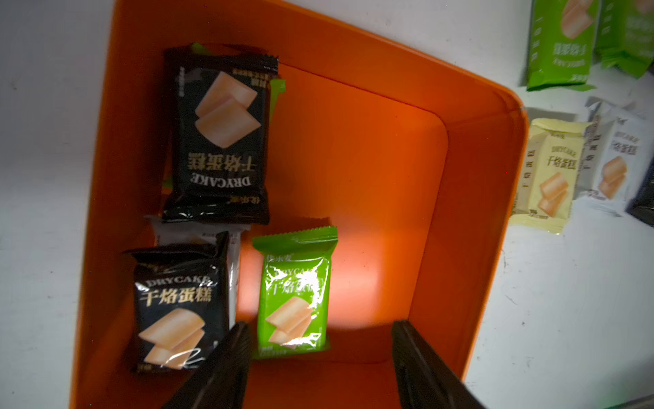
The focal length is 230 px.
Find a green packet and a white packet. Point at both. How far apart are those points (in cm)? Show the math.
Green packet: at (294, 301), depth ≈ 14.4 cm
White packet: at (189, 232), depth ≈ 12.7 cm
Difference across the image ≈ 7.0 cm
Depth difference = 14.4 - 12.7 = 1.7 cm
Total distance = sqrt(difference across the image^2 + depth difference^2) = sqrt(7.0^2 + 1.7^2) = 7.2 cm
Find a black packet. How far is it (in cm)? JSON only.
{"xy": [219, 155], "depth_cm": 11.3}
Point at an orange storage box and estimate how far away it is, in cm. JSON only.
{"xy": [396, 144], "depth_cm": 16.3}
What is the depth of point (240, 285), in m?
0.151
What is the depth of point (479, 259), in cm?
13.0
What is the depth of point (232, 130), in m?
0.113
